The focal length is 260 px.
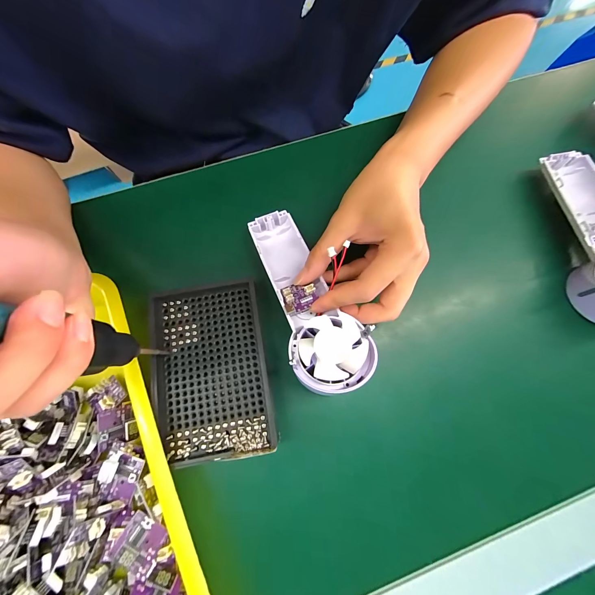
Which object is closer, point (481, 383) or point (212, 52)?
point (212, 52)

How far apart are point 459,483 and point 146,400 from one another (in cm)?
34.0

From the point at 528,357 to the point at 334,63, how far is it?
0.371 meters

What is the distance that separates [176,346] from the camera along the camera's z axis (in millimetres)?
220

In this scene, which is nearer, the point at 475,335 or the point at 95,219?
the point at 95,219

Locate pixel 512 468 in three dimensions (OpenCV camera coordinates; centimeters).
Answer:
(20.4, 16.3, 24.7)

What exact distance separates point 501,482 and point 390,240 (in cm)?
26.6

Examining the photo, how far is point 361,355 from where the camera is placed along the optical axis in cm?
18.2

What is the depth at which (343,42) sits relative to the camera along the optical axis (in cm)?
25.3

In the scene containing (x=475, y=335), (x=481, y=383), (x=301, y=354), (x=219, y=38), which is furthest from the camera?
(x=475, y=335)

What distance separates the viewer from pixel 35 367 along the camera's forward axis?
10.1 cm

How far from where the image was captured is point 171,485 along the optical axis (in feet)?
0.594

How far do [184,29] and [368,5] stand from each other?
0.161 m

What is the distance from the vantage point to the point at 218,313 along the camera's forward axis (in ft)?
0.748

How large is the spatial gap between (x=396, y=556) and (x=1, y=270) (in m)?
0.457

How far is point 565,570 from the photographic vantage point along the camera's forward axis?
0.858 feet

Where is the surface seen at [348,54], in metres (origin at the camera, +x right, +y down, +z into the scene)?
(0.051, -0.243, 0.260)

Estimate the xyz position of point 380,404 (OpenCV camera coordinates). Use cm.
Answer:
(14.3, 18.5, 44.6)

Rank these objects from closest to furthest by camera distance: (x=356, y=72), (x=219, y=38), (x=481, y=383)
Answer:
1. (x=219, y=38)
2. (x=356, y=72)
3. (x=481, y=383)

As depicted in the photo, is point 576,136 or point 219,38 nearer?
point 219,38

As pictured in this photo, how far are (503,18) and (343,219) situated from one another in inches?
10.04

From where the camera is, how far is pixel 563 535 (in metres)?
0.260

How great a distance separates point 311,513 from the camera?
413mm
